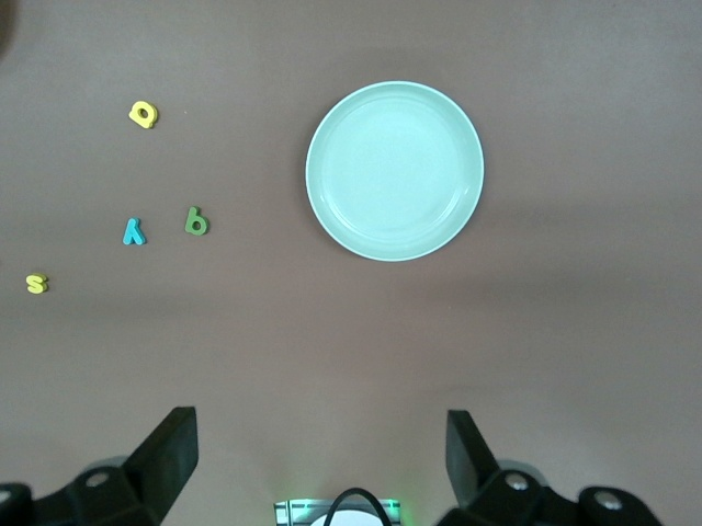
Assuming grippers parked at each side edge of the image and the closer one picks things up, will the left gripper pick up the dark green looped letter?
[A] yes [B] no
A
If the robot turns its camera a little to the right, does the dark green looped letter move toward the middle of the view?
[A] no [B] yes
A
